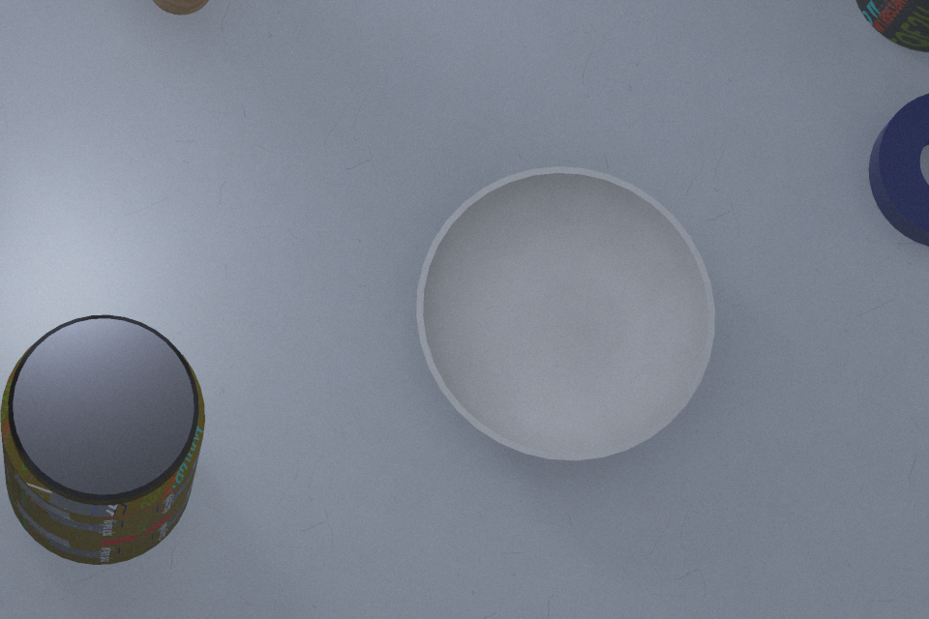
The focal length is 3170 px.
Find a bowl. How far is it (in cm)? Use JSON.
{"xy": [565, 313], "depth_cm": 143.4}
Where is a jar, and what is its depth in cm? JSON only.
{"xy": [101, 438], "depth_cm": 124.7}
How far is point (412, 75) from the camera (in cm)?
145.5
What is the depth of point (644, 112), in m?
1.465
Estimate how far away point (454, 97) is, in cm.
145.5
